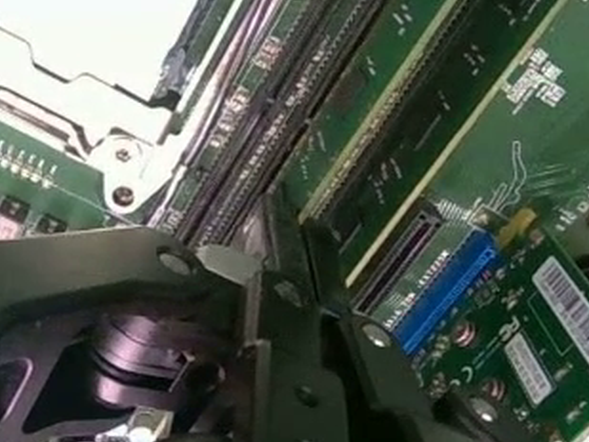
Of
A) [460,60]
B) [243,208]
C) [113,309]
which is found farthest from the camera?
[243,208]

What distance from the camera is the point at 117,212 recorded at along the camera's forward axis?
0.192 meters

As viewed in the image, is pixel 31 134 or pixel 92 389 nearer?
pixel 92 389

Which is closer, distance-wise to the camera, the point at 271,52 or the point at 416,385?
the point at 416,385

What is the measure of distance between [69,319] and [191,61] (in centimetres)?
9.1

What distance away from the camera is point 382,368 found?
122 millimetres

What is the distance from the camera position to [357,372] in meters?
0.118

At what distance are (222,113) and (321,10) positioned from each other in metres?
0.032

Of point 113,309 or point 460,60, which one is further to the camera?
point 460,60

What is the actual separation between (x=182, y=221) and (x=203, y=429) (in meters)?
0.099

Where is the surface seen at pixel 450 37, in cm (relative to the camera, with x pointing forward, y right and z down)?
(17.5, 3.4, -4.1)

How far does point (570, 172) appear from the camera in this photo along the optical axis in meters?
0.196

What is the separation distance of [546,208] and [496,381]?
5.4cm

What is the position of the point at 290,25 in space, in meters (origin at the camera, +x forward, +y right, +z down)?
(0.173, -0.001, -0.043)

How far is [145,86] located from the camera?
173mm

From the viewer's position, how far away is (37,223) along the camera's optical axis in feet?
0.631

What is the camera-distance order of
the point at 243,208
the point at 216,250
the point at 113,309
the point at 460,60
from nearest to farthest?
the point at 113,309 < the point at 216,250 < the point at 460,60 < the point at 243,208

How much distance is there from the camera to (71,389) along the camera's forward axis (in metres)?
0.105

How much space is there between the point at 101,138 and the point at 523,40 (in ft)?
0.311

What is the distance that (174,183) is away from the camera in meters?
0.189

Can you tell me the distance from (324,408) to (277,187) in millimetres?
97

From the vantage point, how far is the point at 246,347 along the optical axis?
0.346 feet

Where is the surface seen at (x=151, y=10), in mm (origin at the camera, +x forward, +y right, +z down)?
(164, -31, -45)
